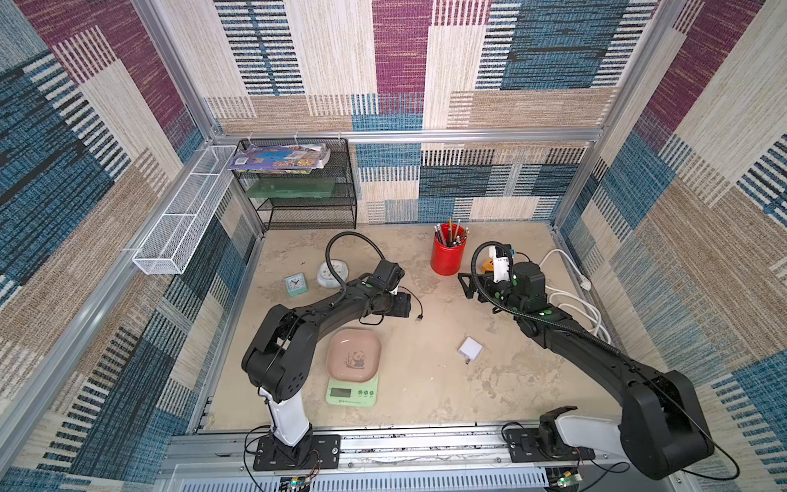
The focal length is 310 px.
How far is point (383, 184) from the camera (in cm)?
112.4
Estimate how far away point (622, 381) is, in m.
0.457
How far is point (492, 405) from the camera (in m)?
0.824
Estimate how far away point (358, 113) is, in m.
0.918
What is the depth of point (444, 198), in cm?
118.4
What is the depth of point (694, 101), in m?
0.685
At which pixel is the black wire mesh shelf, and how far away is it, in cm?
(325, 195), 96.2 cm
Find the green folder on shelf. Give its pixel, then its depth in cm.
(262, 187), 101.3 cm
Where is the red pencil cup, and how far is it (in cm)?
(446, 263), 103.7 cm
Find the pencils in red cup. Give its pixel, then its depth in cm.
(450, 238), 103.6 cm
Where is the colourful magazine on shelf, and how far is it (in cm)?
(282, 157), 84.3 cm
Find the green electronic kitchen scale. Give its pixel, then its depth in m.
(366, 392), 0.818 m
